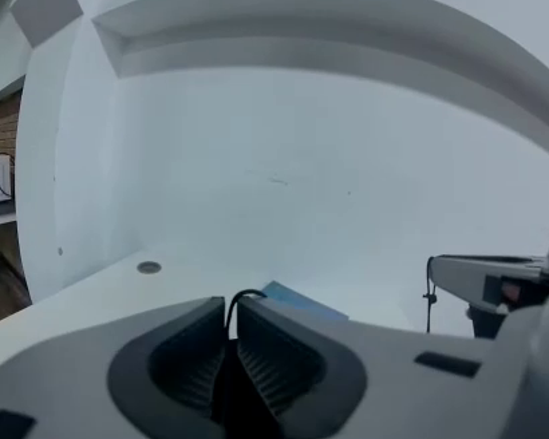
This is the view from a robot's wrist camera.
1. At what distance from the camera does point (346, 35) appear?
It's roughly 37.7 centimetres from the lens.
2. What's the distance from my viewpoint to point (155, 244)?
Close to 54.0 centimetres.
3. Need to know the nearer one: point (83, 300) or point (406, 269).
Should be point (83, 300).
